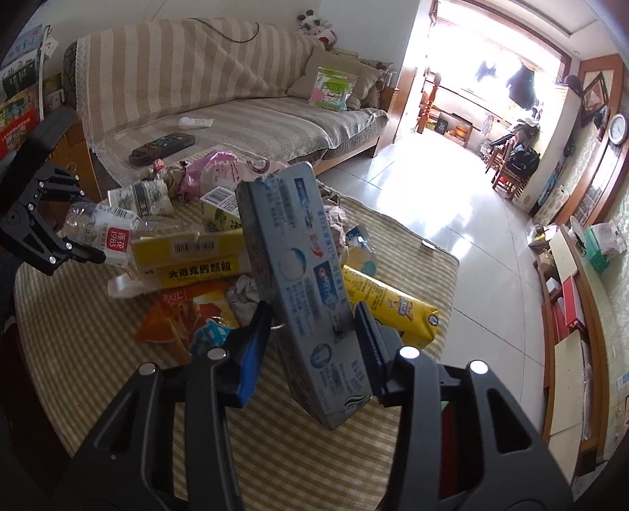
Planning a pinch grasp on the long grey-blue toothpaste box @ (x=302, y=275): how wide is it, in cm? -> 3.5 cm.
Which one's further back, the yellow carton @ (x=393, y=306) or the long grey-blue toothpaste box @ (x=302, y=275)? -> The yellow carton.
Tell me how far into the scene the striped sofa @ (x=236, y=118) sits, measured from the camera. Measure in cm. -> 83.1 cm.
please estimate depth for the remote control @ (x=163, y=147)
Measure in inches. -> 20.1 in.
